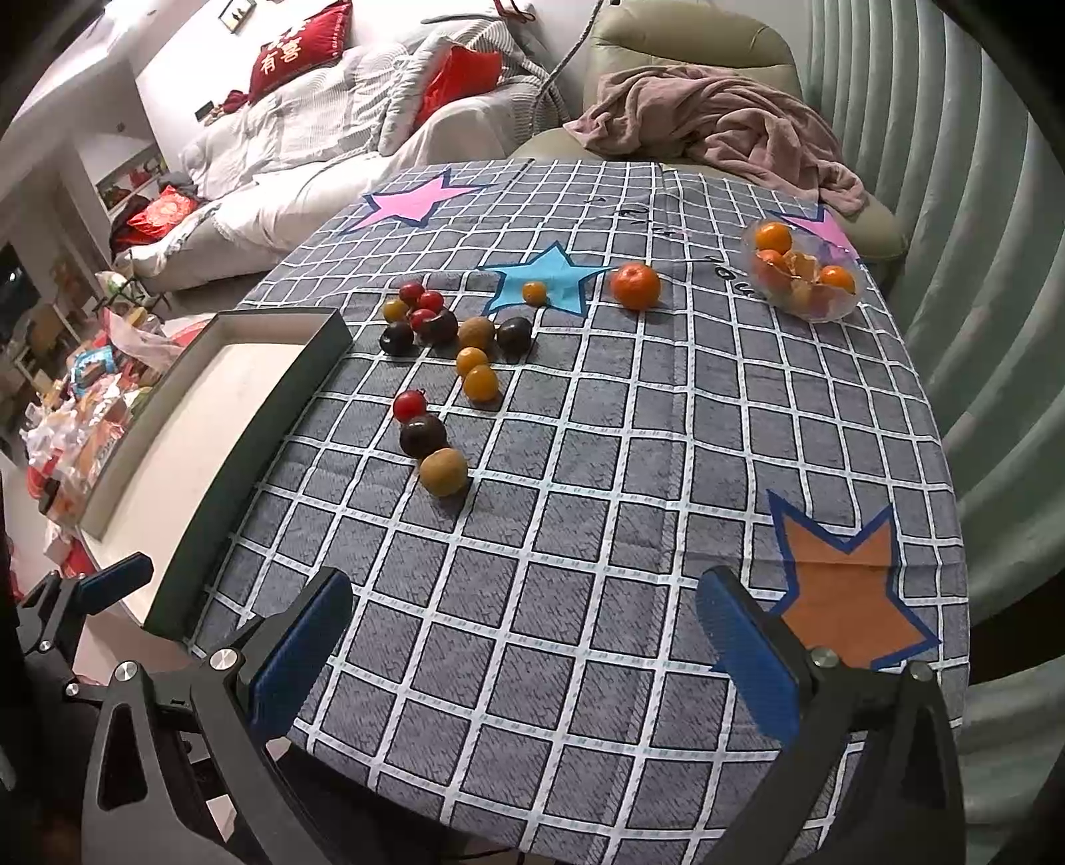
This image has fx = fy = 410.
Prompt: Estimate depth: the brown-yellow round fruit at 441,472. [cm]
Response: Roughly 21.8 centimetres

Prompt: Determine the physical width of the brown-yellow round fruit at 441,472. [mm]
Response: Roughly 27 millimetres

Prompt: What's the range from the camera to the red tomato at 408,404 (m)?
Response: Roughly 0.254 metres

